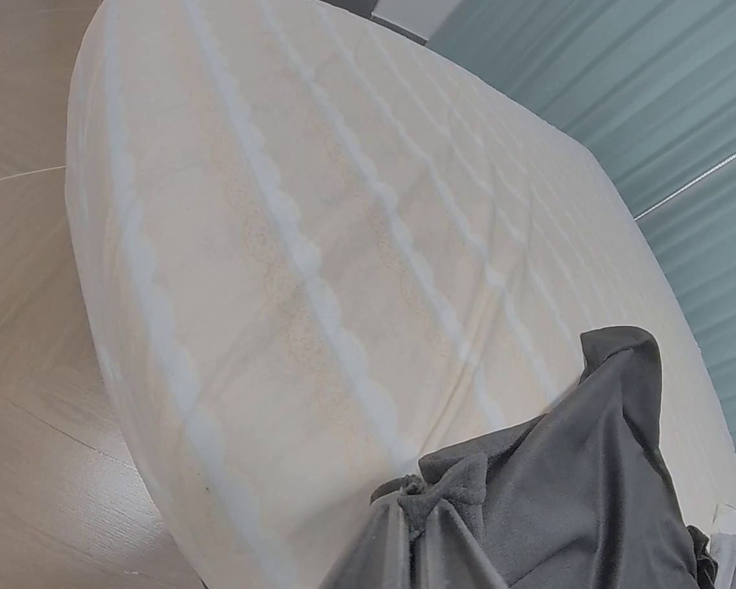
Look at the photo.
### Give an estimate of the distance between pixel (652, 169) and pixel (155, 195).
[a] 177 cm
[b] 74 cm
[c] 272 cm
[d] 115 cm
a

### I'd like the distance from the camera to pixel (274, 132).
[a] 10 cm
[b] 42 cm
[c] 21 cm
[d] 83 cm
c

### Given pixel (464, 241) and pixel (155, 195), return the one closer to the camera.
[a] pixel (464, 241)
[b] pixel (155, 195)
b

